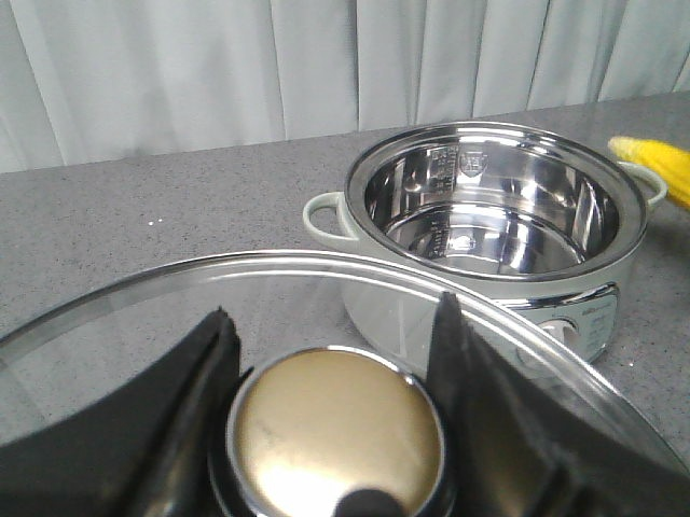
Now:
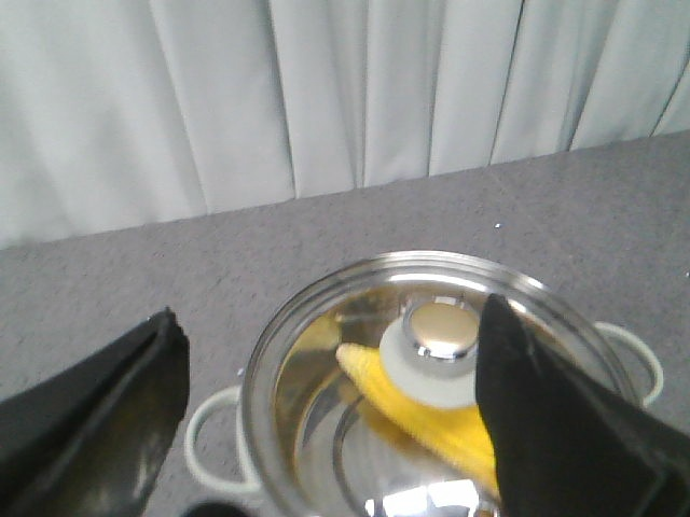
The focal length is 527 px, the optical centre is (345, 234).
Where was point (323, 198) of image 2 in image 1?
[381, 131]
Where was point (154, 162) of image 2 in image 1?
[247, 87]
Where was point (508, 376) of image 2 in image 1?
on the gripper
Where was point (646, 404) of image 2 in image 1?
[651, 206]
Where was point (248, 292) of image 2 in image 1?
[323, 188]
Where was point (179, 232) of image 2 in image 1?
[262, 151]
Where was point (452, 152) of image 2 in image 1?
[493, 96]
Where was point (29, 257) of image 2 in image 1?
[142, 164]
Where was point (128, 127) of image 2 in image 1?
[231, 54]
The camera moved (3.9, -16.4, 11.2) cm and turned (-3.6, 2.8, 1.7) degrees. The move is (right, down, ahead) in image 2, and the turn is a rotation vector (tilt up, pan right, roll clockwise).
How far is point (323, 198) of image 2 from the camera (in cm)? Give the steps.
Same point in image 1: (381, 131)
Lens distortion: small
With the camera's turn undone = (381, 131) rotated by (3.6, -2.8, -1.7) degrees = (352, 96)
Parallax in y = 96 - 198 = -102 px
Pixels from centre = 96 - 234 = -138 px
Depth = (focal length * move down - pixels from centre * move ahead) / parallax = (527 * (-16.4) - (-138) * 11.2) / (-102) = (-8642.8 - (-1545.6)) / (-102) = -7097.2 / (-102) = 69.6 cm
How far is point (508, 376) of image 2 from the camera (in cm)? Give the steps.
Same point in image 1: it moves with the camera, so can't triangulate
Depth by eye ≈ 9.8 cm
